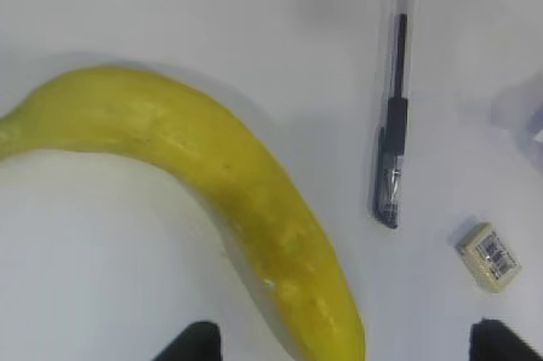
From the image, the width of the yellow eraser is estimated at 2 cm.
